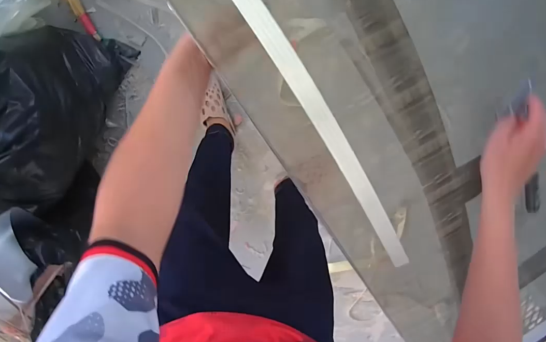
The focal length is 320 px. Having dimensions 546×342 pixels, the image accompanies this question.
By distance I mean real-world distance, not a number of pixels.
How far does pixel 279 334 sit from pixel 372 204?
261 mm

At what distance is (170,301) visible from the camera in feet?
1.51

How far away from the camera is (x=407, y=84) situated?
340 millimetres

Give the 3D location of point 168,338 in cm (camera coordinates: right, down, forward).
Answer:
(-15.9, 25.6, 42.0)

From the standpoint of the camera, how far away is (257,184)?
1245 mm

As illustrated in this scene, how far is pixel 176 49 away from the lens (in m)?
0.36

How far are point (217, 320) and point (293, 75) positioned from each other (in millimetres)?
383

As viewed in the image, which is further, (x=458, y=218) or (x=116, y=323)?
(x=458, y=218)

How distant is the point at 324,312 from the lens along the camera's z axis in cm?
61.1

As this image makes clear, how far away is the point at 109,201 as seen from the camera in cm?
28.7

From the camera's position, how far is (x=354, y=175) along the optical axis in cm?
38.4

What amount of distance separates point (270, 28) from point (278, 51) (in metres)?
0.03

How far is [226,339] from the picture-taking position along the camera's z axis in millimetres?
440

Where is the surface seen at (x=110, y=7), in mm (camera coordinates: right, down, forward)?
(-583, -576, 922)

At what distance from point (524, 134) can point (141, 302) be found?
435mm

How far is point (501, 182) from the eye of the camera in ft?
0.98

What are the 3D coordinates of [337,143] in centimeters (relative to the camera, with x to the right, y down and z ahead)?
(7.5, -3.1, 36.5)

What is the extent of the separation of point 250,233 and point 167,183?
105.3cm

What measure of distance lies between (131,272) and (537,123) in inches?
18.24
